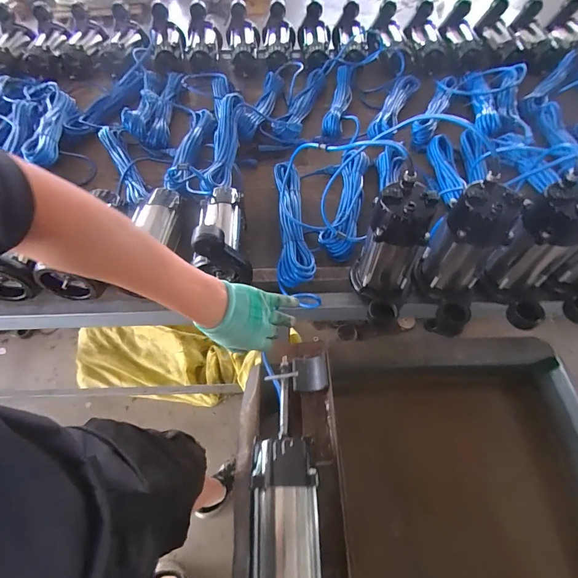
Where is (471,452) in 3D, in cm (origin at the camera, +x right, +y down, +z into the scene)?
(38.1, 34.1, 71.5)

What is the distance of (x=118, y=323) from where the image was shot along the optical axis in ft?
2.302

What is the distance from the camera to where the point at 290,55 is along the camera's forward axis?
44.02 inches

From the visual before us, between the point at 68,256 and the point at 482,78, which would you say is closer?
the point at 68,256

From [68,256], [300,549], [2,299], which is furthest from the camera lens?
[2,299]

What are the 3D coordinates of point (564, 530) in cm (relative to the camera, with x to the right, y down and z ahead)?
(48.3, 42.2, 60.2)

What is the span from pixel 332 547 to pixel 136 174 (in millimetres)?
866

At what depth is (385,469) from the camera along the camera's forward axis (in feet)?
2.448

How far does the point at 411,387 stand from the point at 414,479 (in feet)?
0.626

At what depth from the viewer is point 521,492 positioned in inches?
25.78

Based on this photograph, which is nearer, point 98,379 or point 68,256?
point 68,256

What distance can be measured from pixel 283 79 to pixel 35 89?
72.3cm

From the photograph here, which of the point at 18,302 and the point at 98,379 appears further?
the point at 98,379

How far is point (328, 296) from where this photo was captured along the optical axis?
701 mm

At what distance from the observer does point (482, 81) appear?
1053mm

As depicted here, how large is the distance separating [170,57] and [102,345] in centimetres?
105.9

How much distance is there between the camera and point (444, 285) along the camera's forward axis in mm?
650

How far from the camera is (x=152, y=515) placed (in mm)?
407

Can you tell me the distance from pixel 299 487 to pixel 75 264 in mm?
374

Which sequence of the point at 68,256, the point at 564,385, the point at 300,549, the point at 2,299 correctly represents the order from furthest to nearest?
the point at 2,299, the point at 564,385, the point at 300,549, the point at 68,256

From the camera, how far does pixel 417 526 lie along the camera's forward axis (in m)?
0.685

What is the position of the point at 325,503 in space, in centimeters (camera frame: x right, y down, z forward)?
(5.3, 31.3, 50.3)

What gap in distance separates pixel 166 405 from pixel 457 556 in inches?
40.92
